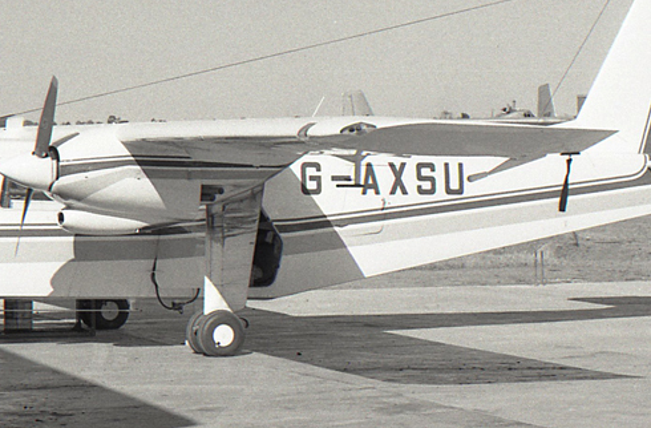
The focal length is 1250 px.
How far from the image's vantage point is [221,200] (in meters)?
14.1

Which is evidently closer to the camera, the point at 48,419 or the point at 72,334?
the point at 48,419

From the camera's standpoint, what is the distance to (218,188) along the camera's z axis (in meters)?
13.9

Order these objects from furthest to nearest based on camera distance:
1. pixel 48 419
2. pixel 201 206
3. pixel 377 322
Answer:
pixel 377 322 → pixel 201 206 → pixel 48 419

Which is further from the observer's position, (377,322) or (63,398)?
(377,322)

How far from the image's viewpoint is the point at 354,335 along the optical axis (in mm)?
16160

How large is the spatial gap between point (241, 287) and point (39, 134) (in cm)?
299

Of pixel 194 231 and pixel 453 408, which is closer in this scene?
pixel 453 408

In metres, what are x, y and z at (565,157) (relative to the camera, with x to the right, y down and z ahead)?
(3.03, -0.72, 16.01)

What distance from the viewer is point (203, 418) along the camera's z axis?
34.4 ft

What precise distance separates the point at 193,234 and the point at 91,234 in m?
1.25

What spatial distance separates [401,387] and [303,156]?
3276 mm

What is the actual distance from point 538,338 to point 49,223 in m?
6.24

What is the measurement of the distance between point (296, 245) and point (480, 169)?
255 centimetres

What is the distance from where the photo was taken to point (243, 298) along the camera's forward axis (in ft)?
47.8

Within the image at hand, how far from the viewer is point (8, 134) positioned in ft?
48.2

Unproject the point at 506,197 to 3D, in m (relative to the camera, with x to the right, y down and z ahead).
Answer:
(2.28, -0.21, 15.93)

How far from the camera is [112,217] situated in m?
14.2

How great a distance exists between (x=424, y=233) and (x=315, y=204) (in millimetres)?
1435

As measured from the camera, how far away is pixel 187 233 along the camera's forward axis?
49.4 ft

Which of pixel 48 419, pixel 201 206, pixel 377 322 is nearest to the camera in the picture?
pixel 48 419

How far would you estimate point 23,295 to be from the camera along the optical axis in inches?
576

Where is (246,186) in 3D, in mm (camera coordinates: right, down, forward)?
(-888, -305, 14018)
